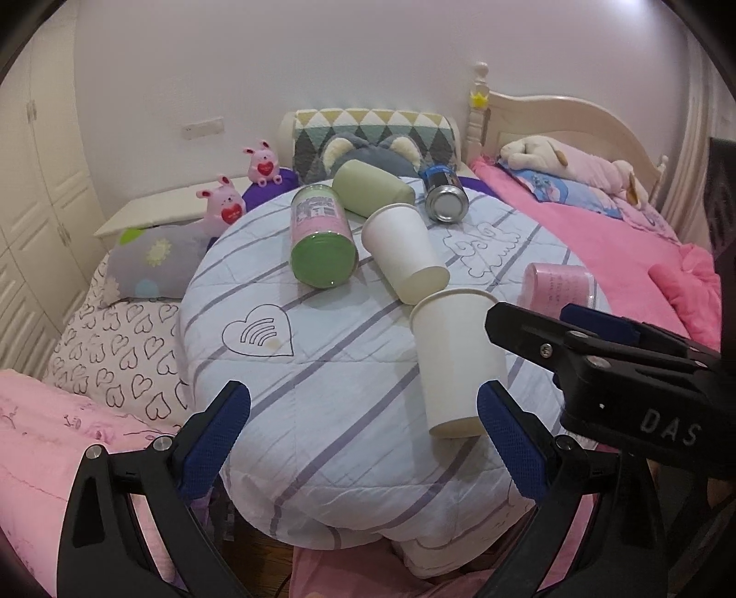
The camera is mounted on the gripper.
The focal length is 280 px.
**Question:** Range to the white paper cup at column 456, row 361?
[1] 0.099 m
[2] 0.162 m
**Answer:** [2]

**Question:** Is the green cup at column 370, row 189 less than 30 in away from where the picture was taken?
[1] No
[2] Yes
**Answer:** [2]

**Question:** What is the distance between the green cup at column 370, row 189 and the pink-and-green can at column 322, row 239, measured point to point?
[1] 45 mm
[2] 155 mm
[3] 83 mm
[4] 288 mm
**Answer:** [2]

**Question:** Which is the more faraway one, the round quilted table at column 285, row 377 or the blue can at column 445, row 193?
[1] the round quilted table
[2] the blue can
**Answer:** [2]

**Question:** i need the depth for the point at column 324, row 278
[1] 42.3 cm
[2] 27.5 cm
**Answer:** [2]

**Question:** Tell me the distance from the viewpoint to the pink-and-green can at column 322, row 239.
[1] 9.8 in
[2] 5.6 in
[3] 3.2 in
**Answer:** [1]

